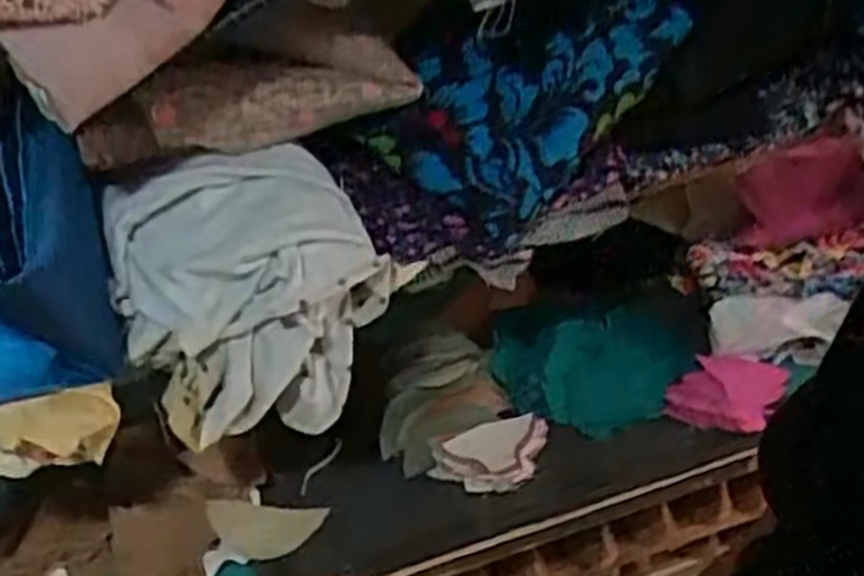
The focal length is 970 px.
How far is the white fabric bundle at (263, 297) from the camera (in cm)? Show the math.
Endpoints: (110, 265), (424, 265)
True span ~ 23.4 cm
Span in the image = 424 - 110 = 314 px
Distance from the camera = focal length * true span / span in the image = 970 * 23.4 / 314 = 72.3 cm
